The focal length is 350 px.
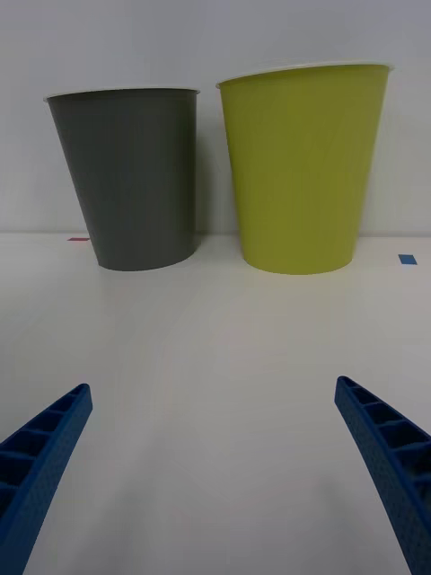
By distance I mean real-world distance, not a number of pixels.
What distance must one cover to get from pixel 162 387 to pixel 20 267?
1.326 feet

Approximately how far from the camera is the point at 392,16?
17.94 inches

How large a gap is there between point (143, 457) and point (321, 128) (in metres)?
0.350

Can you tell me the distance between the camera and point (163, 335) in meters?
0.343

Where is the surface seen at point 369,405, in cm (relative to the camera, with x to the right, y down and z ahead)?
(5.6, 4.2, 12.6)

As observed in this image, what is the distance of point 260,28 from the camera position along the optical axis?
49.0 cm

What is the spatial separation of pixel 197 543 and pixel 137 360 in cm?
16.3

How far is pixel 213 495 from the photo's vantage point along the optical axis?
0.623 ft

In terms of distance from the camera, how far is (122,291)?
44.3cm

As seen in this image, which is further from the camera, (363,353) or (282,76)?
(282,76)

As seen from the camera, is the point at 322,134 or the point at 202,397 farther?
the point at 322,134

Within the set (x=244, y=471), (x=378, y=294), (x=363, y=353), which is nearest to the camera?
(x=244, y=471)

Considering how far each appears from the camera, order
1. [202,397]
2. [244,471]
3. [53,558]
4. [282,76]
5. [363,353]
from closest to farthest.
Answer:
[53,558]
[244,471]
[202,397]
[363,353]
[282,76]

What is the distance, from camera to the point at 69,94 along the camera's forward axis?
1.298ft

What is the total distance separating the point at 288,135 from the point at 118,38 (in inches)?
13.78

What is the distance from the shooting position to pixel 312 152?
382 millimetres

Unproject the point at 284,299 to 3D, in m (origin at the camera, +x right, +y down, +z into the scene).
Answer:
(0.079, 0.013, 0.396)

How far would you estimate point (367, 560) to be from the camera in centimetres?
15.8

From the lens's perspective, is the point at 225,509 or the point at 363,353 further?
the point at 363,353

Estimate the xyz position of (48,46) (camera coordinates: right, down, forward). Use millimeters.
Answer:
(-267, -389, 561)

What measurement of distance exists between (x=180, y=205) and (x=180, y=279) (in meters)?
0.110

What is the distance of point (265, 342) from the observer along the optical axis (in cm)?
32.0

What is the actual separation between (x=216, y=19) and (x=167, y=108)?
19.2 cm
